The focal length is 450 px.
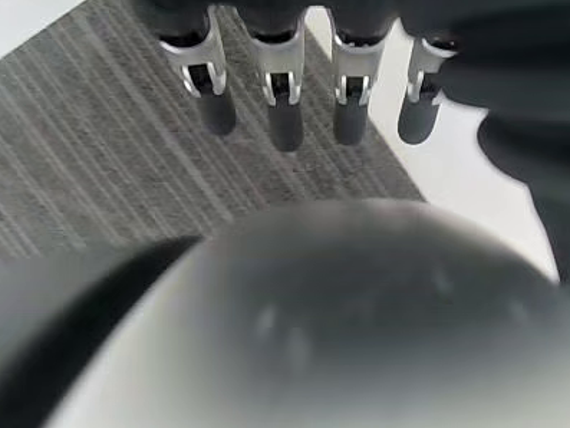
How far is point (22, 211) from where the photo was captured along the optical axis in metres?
0.706

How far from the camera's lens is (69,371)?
8.4 centimetres

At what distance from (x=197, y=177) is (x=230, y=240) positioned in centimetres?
52.6

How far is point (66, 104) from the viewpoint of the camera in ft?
2.334

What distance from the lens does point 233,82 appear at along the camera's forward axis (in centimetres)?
70.5

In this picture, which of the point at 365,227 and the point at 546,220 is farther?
the point at 365,227

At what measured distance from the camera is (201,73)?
0.133m

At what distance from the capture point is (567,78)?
4.7 centimetres

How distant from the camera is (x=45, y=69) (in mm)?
715

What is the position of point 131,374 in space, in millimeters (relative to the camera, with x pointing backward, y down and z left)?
(-81, 28, 26)

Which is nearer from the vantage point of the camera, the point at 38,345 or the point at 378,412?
the point at 378,412

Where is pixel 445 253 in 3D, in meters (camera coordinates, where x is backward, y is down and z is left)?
(-0.089, 0.008, -0.033)

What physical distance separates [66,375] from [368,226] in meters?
0.066

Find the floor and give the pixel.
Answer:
(53, 157)

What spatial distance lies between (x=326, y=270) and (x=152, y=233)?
0.642 metres

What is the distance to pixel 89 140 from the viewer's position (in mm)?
708

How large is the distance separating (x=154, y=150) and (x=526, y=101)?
69.0 cm

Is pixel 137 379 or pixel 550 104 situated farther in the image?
pixel 137 379
